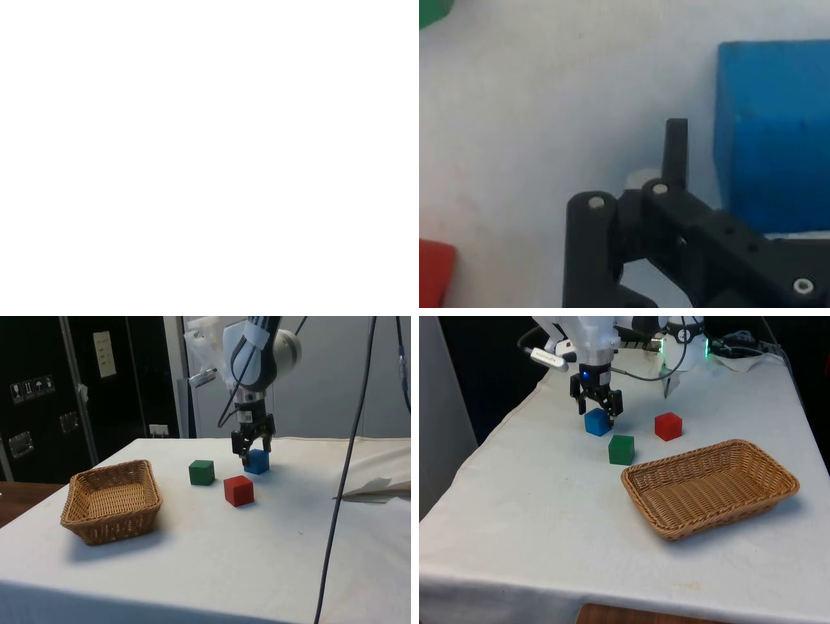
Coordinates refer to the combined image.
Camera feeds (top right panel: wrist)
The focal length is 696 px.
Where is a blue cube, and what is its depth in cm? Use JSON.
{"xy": [797, 128], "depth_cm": 21.4}
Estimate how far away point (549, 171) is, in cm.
27.5
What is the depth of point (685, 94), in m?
0.260
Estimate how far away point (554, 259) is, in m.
0.306
